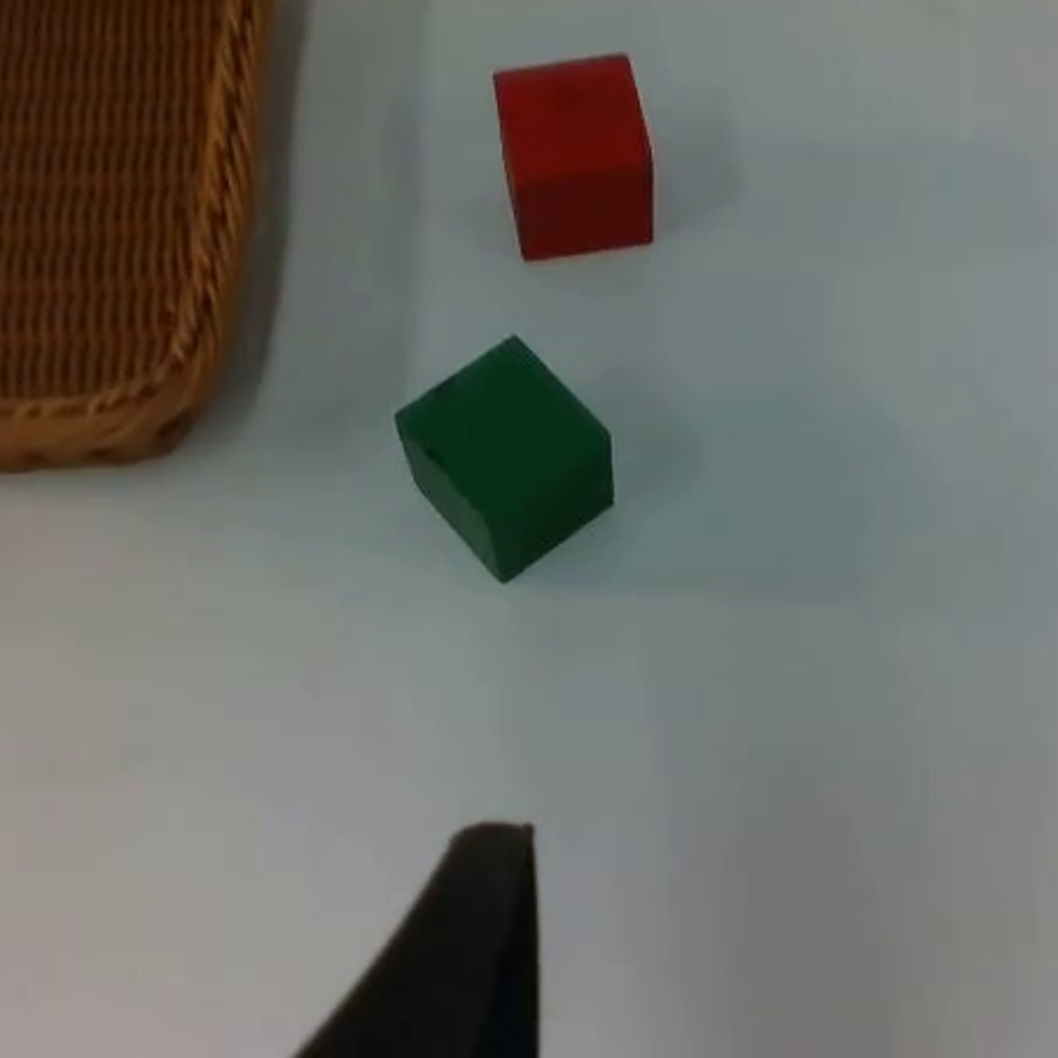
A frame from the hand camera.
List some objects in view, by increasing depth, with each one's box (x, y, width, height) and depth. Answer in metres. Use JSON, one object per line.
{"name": "green cube", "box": [395, 336, 219, 246], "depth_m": 0.440}
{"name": "red cube", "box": [493, 56, 161, 206], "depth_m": 0.492}

